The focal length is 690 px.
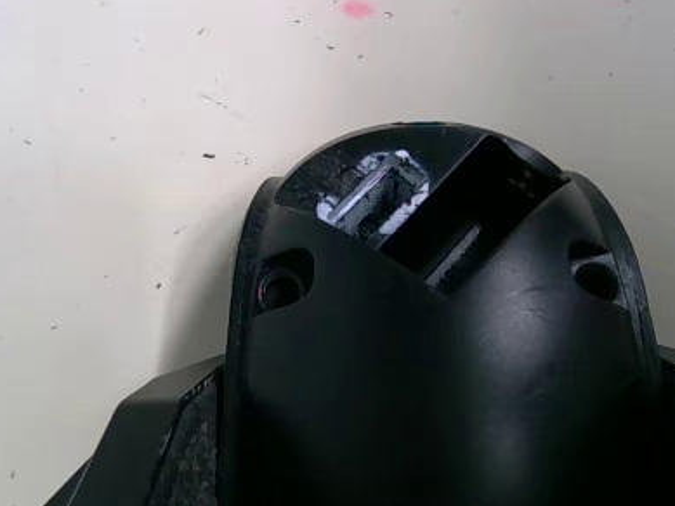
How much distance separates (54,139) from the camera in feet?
0.445

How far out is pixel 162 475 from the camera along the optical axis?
6.3 cm

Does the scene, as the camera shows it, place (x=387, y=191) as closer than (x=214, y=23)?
Yes

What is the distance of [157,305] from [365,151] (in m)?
0.045

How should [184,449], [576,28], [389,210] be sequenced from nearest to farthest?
[184,449], [389,210], [576,28]

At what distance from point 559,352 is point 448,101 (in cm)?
6.5

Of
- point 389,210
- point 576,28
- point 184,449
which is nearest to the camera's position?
point 184,449

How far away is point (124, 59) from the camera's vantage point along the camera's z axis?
14.3 cm

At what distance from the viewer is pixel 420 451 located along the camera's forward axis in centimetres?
7.7

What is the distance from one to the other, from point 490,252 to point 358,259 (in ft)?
0.057

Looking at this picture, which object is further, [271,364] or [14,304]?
[14,304]

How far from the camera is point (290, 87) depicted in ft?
0.448

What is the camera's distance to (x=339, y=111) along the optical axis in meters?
0.133

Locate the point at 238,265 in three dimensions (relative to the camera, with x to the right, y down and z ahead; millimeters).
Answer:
(-13, 2, 91)

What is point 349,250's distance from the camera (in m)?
0.089

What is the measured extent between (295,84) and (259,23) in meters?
0.018

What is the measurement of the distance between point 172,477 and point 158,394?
0.045 ft

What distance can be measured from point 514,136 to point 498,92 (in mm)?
10

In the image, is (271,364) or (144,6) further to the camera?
(144,6)

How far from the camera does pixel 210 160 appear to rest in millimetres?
130

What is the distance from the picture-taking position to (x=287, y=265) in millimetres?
91

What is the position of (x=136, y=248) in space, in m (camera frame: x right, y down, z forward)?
(-0.035, -0.001, 0.123)

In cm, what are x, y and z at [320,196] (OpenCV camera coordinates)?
(-0.2, -0.8, 9.9)
